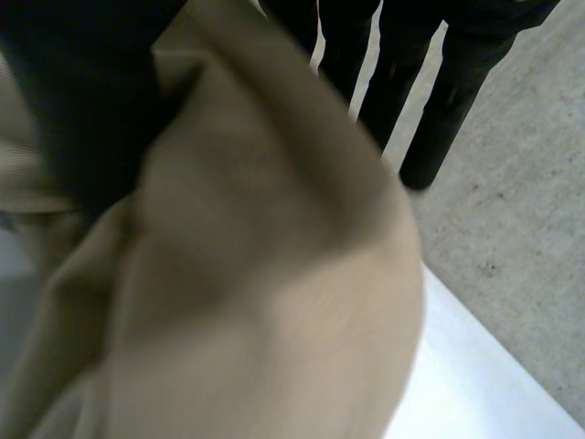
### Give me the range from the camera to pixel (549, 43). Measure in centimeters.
about 56.2cm

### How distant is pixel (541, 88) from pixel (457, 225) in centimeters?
about 25.0cm

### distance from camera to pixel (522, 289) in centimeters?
about 56.4cm

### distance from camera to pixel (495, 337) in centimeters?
about 57.7cm

